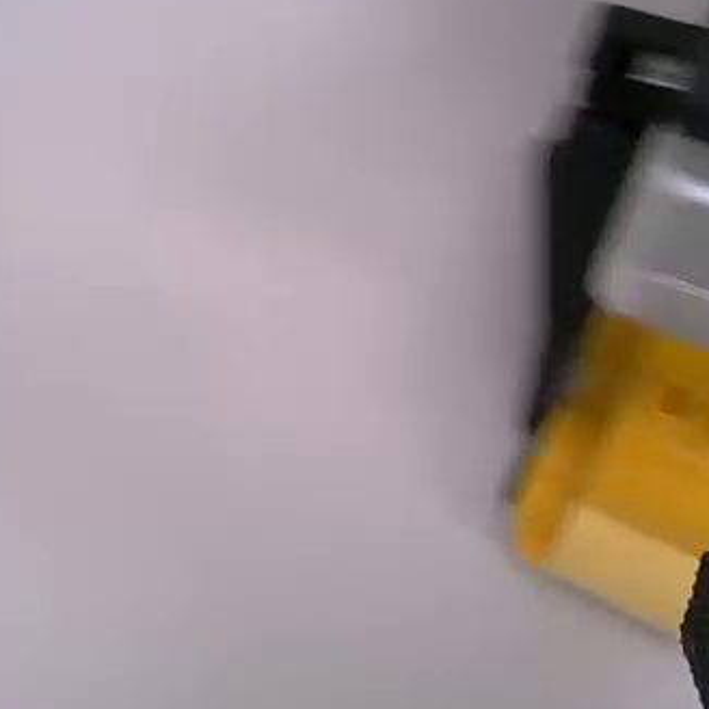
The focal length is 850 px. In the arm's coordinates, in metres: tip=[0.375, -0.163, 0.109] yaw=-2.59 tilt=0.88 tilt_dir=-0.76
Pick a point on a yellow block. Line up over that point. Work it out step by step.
Yellow block: at (673, 455)
Going straight down, the gripper lands at: (442, 619)
Offset right in the image ≈ 0.058 m
Offset up in the image ≈ 0.033 m
Image right, in the arm's axes = (cos(yaw), sin(yaw)) = (cos(-2.59), sin(-2.59)) = (-0.852, -0.524)
Image up, in the arm's axes = (-sin(yaw), cos(yaw)) = (0.524, -0.852)
Move = offset right × image right + offset up × image up = 0.058 × (-0.852, -0.524) + 0.033 × (0.524, -0.852) = (-0.032, -0.059) m
New position = tip + move = (0.375, -0.163) + (-0.032, -0.059) = (0.343, -0.222) m
Length of the move = √((-0.032)² + (-0.059)²) = 0.067 m
Lined up before moving (within 0.02 m)? 0.067 ≥ 0.02, so no
